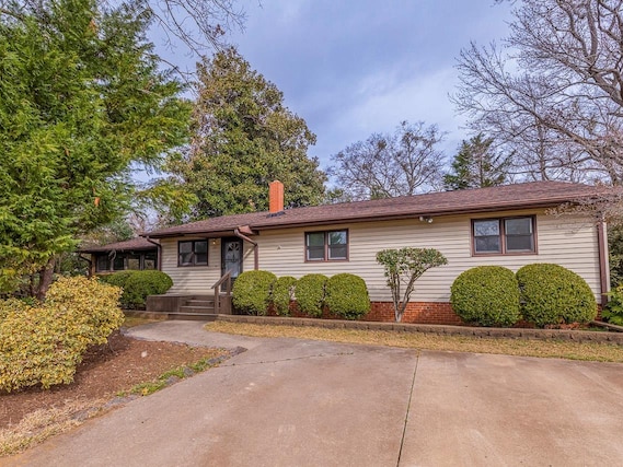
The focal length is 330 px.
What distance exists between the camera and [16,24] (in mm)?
6019

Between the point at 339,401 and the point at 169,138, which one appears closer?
the point at 339,401

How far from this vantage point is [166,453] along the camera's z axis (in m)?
2.71

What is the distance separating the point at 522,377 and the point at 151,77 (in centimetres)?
910

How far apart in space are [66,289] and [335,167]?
23.8 m

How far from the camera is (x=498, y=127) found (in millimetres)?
11937

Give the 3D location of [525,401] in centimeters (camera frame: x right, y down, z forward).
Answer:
(230, 181, 355)

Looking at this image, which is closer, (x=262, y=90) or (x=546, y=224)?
(x=546, y=224)

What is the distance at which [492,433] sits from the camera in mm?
2894

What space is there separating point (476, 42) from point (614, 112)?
226 inches

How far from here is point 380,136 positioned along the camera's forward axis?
25.6 m

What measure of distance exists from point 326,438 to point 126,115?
294 inches

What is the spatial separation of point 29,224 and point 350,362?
529 centimetres

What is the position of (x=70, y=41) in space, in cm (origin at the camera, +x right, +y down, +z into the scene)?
(-456, -366, 645)

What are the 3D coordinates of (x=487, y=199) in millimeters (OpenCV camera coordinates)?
(4550, -876, 8526)

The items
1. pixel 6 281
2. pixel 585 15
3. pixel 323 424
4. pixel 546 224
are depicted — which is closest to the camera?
pixel 323 424

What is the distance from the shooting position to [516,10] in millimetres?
9965

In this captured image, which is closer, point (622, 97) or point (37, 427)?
point (37, 427)

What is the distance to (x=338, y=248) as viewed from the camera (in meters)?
9.87

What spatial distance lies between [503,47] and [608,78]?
4075 mm

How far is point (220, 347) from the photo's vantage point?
20.8 feet

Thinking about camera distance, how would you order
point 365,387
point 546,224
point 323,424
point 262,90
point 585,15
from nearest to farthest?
1. point 323,424
2. point 365,387
3. point 546,224
4. point 585,15
5. point 262,90

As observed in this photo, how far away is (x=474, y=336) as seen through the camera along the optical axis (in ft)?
22.5
